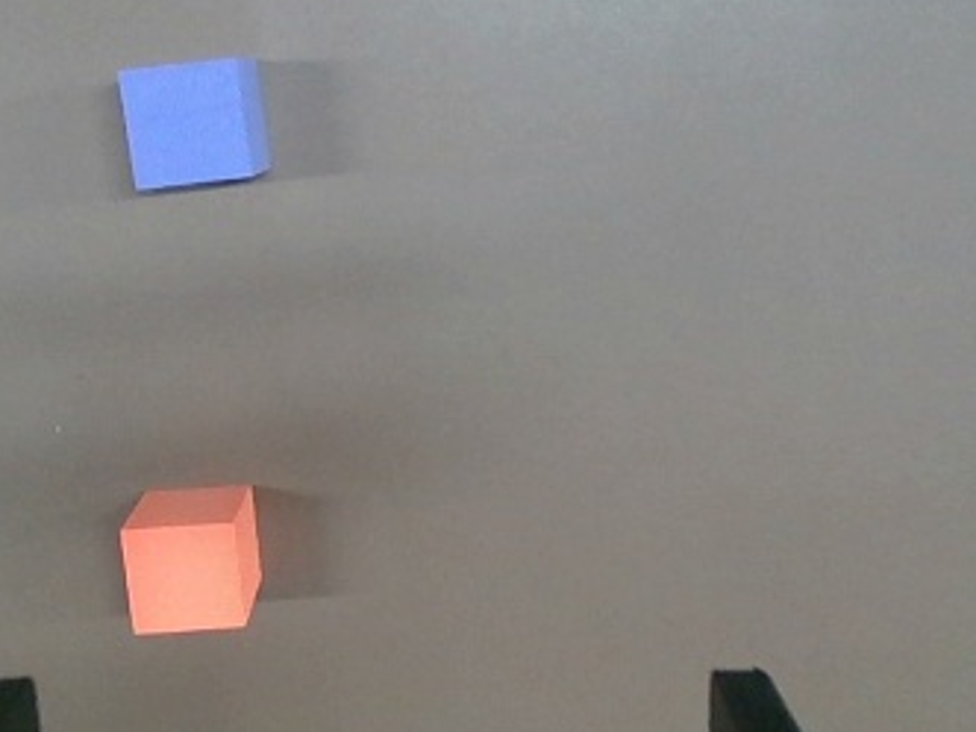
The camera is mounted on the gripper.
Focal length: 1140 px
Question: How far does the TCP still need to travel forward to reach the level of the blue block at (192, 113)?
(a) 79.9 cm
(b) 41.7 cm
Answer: b

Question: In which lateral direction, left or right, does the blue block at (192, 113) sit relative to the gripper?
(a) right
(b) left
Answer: b

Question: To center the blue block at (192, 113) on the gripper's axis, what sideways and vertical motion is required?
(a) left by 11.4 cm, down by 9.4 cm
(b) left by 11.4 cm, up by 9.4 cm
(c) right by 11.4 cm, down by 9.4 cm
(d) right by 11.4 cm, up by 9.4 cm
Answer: b

